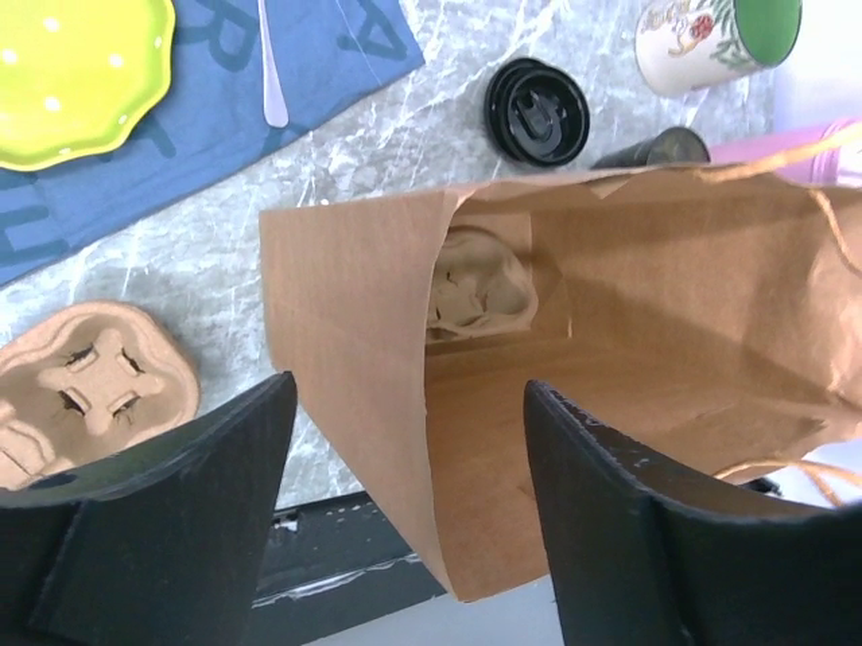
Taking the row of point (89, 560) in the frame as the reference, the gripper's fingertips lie above it.
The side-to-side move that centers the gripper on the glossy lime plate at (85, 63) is 0.221 meters to the left.
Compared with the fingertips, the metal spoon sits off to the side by 0.116 meters to the left.
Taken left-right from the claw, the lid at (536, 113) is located 0.099 meters to the right.
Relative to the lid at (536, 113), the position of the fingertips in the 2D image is lower.
